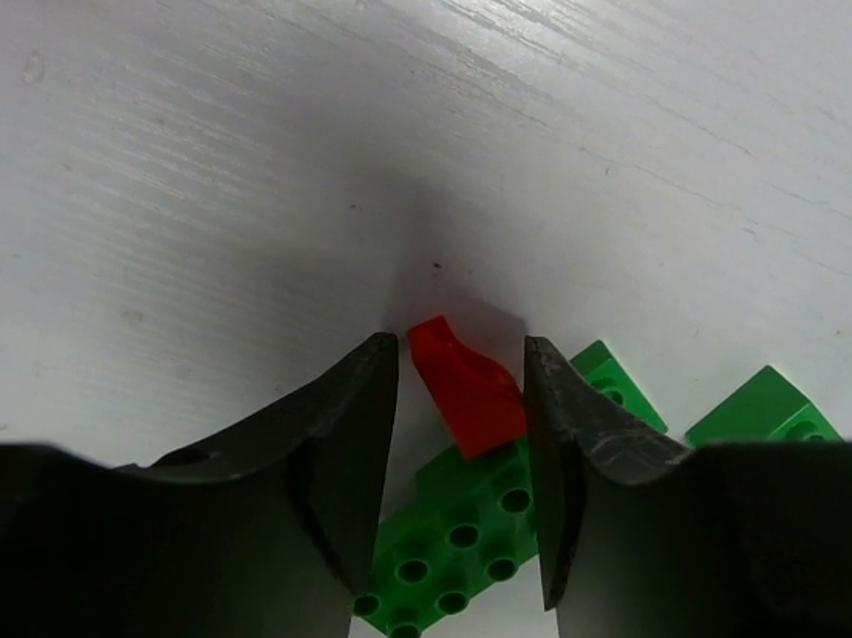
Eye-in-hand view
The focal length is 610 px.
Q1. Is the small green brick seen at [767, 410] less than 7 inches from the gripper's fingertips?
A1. yes

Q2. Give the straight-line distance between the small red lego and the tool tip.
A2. approximately 0.5 inches

